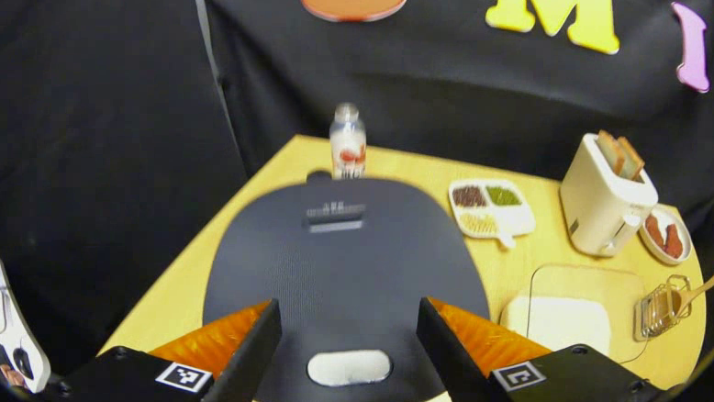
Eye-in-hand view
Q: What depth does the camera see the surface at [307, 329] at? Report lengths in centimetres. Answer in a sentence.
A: The distance from the camera to the surface at [307, 329] is 16.9 cm.
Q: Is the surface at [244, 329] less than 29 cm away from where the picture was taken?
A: yes
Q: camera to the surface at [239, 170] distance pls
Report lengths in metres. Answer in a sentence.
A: Seen from the camera, the surface at [239, 170] lies at a depth of 1.013 m.
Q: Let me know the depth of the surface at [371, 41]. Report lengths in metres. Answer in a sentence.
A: Measured from the camera, the surface at [371, 41] is 0.564 m away.
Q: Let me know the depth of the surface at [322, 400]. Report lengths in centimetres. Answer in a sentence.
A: In this image, the depth of the surface at [322, 400] is roughly 13.0 cm.
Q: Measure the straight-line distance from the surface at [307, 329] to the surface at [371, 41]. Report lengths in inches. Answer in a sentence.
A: The segment joining the surface at [307, 329] and the surface at [371, 41] has a length of 25.0 in.
